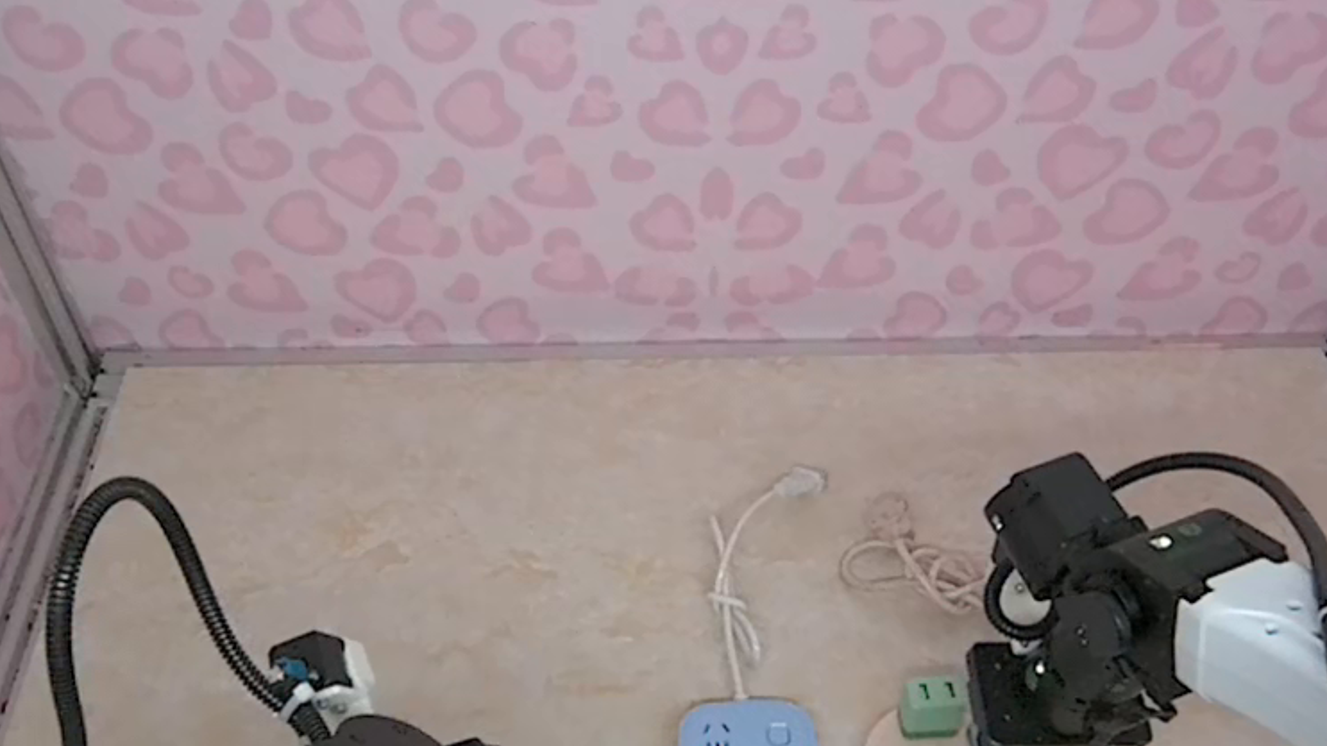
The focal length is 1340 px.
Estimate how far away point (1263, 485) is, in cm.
73.0
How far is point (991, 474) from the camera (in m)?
1.142
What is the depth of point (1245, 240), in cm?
118.3
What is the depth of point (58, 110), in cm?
107.0
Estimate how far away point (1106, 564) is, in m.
0.642
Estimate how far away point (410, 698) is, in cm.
100.9
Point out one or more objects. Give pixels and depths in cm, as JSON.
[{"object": "white power strip cable", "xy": [805, 483], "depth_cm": 111.2}]
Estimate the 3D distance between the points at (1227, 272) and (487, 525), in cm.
70.2
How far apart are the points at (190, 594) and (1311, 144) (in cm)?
95.8
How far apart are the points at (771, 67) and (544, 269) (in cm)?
28.1
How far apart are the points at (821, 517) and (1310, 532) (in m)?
0.492
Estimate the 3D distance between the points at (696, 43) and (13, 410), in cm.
67.7
